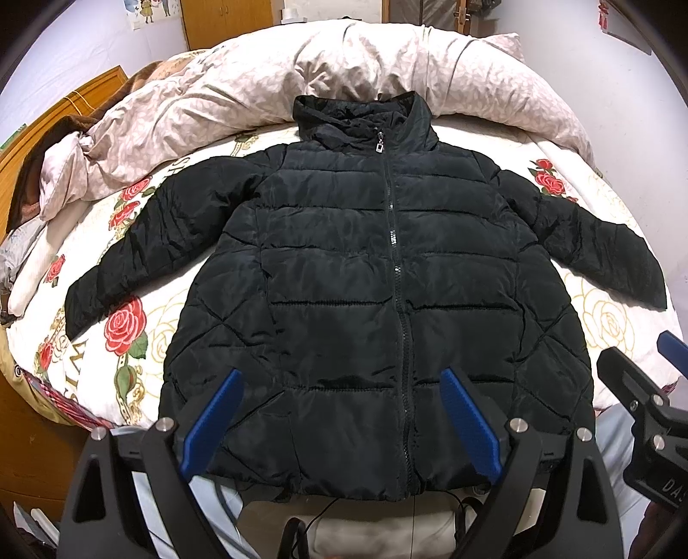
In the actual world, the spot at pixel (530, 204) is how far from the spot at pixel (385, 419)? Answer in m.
0.383 m
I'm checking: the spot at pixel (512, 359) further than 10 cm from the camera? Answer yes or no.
yes
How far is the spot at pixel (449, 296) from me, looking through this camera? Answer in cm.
25.9 cm
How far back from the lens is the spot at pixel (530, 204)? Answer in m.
0.325 m
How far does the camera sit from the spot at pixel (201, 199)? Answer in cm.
31.9 cm
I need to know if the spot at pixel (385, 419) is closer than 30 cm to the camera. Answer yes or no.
yes
